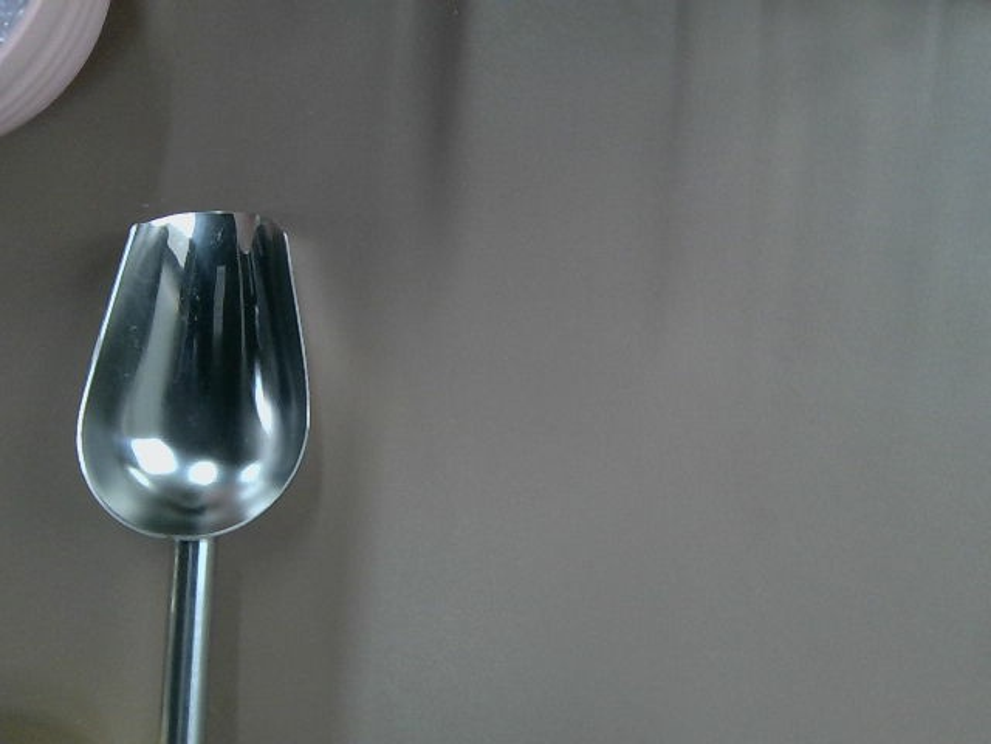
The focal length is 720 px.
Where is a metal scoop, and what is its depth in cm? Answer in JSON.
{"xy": [194, 414], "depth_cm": 31.8}
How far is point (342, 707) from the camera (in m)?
0.357
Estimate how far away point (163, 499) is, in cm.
31.2
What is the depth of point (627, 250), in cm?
35.1
